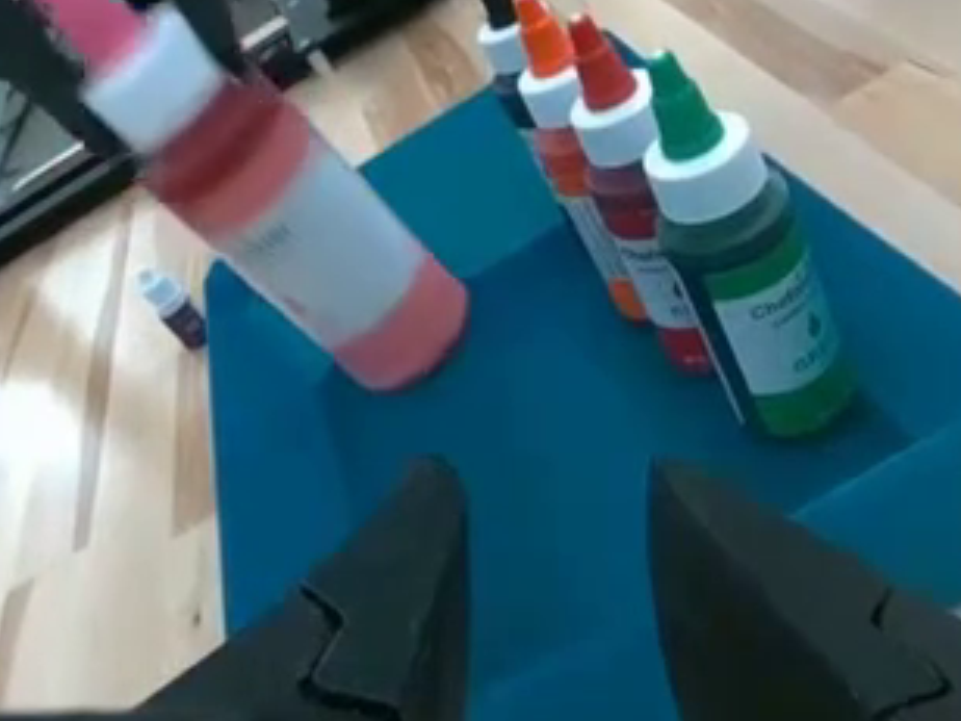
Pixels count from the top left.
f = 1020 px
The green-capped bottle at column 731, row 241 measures 3 centimeters across.
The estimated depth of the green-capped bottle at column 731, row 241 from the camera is 25 centimeters.
